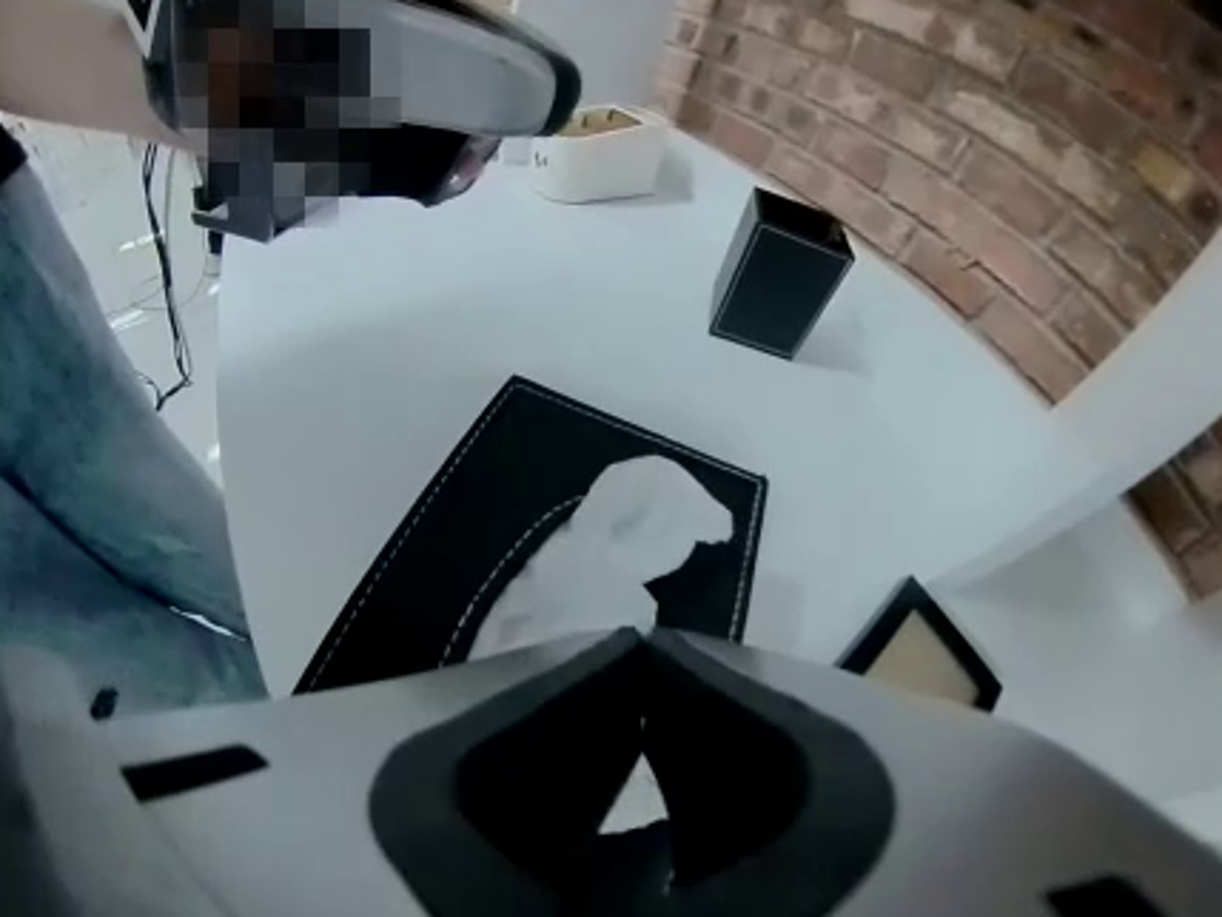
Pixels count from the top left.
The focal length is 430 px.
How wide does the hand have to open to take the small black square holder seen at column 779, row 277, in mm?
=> 96 millimeters wide.
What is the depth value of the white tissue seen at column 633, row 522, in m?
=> That's 0.144 meters.
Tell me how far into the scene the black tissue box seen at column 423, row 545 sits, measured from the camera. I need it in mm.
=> I'd say 130 millimeters.
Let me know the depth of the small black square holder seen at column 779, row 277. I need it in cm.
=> Around 33.7 centimeters.
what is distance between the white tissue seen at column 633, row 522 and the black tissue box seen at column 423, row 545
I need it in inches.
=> Best guess: 2.8 inches.
